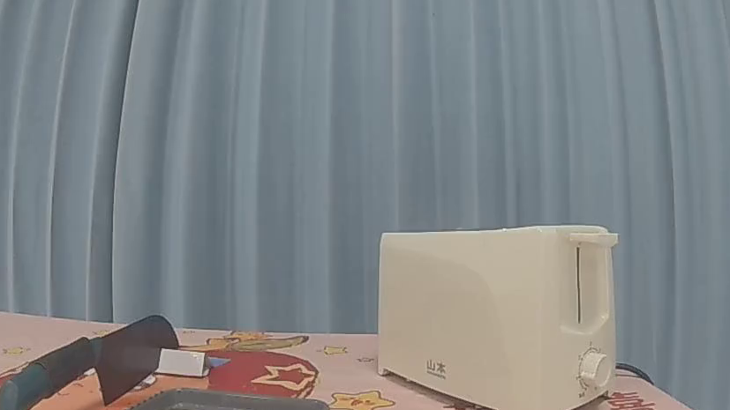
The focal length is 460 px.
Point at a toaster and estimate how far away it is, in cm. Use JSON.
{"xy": [500, 321], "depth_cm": 36.0}
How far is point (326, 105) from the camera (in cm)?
121.5
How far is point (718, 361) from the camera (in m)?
1.170
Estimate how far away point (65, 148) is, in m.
1.217
